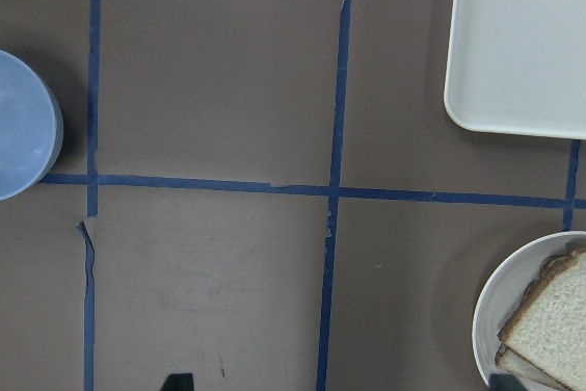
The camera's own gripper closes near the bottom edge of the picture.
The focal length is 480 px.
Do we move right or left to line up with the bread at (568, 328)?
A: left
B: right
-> B
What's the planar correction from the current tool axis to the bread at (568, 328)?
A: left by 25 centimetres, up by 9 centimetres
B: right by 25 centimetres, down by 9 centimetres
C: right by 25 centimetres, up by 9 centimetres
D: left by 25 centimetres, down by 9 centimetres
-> B
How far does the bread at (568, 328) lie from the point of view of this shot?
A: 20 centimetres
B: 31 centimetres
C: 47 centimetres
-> C
